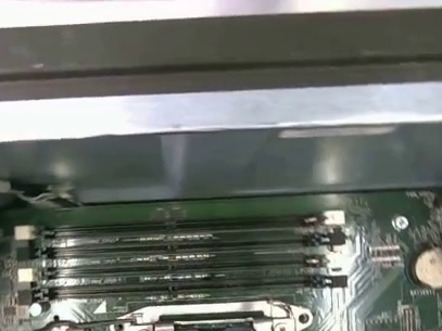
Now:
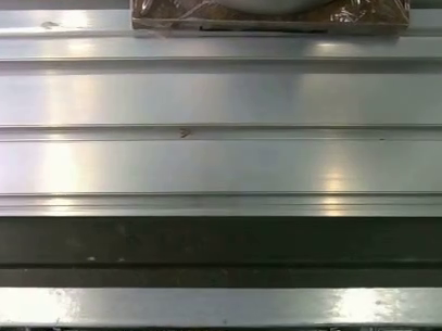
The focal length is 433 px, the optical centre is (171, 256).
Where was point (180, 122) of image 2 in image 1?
hidden
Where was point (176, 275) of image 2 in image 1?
[125, 81]
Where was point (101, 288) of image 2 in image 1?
[50, 98]
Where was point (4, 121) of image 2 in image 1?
out of view
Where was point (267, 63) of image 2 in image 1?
out of view
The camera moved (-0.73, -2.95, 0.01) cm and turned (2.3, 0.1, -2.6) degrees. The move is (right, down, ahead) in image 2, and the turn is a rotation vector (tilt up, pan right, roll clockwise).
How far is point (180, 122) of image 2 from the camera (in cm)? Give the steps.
In image 1: hidden, so can't triangulate
Depth by eye ≈ 25.5 cm
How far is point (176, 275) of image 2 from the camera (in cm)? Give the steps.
In image 1: (125, 81)
Lens distortion: small
Without the rotation = (125, 81) rotated by (-2.3, -0.1, 2.6) degrees = (132, 99)
Shift in y = 99 - 275 = -176 px
Pixels from centre = 99 - 256 = -157 px
Depth = (focal length · move down - pixels from centre · move ahead) / shift = (433 · (-2.95) - (-157) · 0.01) / (-176) = (-1277.35 - (-1.57)) / (-176) = -1275.78 / (-176) = 7.2 cm
